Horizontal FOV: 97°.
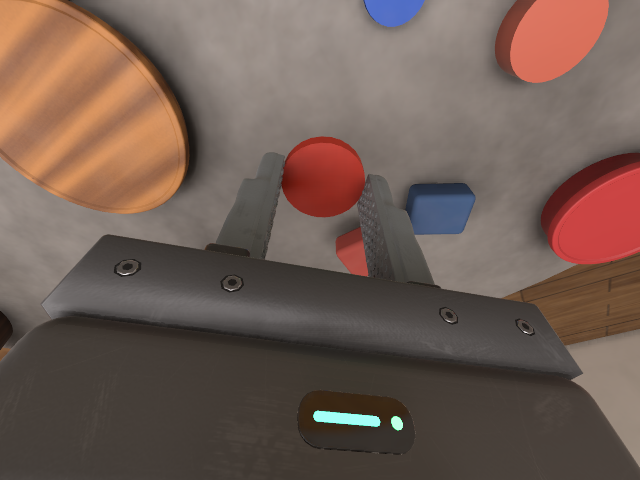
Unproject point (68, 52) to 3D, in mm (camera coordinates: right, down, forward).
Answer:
(-178, -132, 199)

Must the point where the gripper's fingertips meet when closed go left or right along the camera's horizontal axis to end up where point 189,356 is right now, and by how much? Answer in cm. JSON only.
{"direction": "left", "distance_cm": 2.3}

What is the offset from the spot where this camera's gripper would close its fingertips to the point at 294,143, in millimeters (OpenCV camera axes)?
(-26, -61, 118)

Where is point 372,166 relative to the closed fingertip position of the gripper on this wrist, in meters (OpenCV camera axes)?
(0.051, -0.042, 0.133)

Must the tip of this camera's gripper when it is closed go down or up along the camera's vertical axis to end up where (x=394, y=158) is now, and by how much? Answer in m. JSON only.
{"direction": "up", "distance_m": 0.049}

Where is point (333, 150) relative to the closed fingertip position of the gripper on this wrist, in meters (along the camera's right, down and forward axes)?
(0.005, -0.012, -0.014)

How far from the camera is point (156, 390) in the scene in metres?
0.042

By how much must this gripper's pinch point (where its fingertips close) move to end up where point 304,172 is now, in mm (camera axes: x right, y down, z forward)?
(-10, -3, -6)

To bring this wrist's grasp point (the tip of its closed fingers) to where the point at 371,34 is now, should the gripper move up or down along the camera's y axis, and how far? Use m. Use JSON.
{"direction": "up", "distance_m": 0.124}

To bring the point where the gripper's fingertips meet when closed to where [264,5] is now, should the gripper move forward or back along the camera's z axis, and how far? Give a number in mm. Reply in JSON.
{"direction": "forward", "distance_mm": 53}

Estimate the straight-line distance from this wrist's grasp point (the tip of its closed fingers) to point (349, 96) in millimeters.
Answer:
131

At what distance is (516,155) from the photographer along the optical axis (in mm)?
272

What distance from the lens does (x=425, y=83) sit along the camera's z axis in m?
0.233

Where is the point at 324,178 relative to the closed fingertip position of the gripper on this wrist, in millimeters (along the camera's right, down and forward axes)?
(1, -1, -4)

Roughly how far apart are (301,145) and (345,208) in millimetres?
42

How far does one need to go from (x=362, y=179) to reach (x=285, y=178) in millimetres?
40

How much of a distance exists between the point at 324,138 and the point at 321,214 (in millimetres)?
42

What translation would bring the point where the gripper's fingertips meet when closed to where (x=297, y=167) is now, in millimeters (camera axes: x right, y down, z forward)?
(-13, -5, -8)

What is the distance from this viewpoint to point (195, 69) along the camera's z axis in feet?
0.751

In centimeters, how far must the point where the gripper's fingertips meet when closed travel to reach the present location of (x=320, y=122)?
12.9
